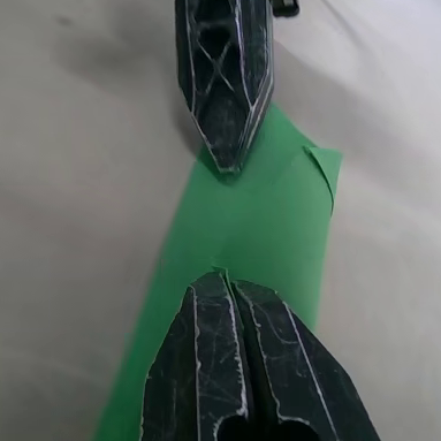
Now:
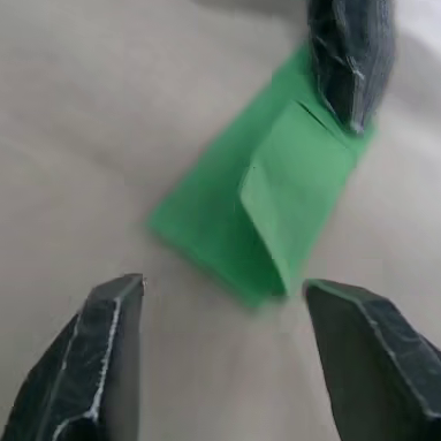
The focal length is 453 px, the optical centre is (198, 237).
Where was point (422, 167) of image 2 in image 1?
[379, 258]
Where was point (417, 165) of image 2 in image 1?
[374, 256]
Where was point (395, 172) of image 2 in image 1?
[353, 269]
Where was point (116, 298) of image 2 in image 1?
on the gripper
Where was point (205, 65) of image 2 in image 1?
[121, 150]
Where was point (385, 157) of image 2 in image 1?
[340, 251]
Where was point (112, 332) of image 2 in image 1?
on the gripper
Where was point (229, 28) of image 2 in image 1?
[149, 98]
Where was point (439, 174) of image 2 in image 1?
[396, 263]
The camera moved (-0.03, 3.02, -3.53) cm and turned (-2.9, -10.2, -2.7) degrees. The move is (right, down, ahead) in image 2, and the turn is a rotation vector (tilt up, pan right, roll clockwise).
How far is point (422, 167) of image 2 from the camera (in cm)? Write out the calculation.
In image 1: (379, 258)
Lens distortion: small
Without the rotation = (379, 258) rotated by (2.9, 10.2, 2.7) degrees = (480, 247)
Shift in y = 247 - 167 = 80 px
Pixels from centre = 247 - 237 = 10 px
Depth = (focal length * move down - pixels from centre * move ahead) / shift = (453 * 3.02 - 10 * (-3.53)) / 80 = (1368.06 - (-35.3)) / 80 = 1403.36 / 80 = 17.5 cm
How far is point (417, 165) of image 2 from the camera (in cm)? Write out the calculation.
In image 1: (374, 256)
Lens distortion: small
Without the rotation = (374, 256) rotated by (2.9, 10.2, 2.7) degrees = (474, 245)
Shift in y = 245 - 165 = 80 px
Pixels from centre = 245 - 237 = 8 px
Depth = (focal length * move down - pixels from centre * move ahead) / shift = (453 * 3.02 - 8 * (-3.53)) / 80 = (1368.06 - (-28.24)) / 80 = 1396.3 / 80 = 17.5 cm
